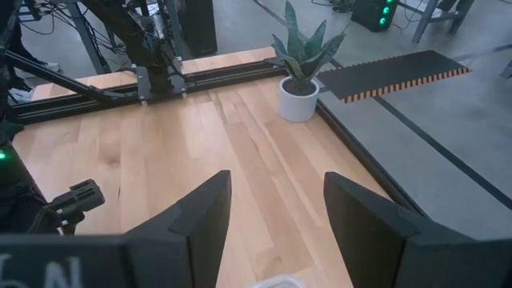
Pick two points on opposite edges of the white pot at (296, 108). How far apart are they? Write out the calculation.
Real size ≈ 8.8 cm
Opposite edges: (279, 97), (315, 102)
Size in pixels = √((315 - 279)² + (102 - 97)²) = 36 px
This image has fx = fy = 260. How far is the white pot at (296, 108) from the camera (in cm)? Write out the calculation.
Distance = focal length × real size / size in pixels = 260 × 8.8 / 36 = 63.6 cm
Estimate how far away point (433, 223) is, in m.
0.065
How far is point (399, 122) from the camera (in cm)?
201.9
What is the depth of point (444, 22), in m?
3.468
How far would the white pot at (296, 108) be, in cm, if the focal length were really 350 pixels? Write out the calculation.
Distance = focal length × real size / size in pixels = 350 × 8.8 / 36 = 85.6 cm
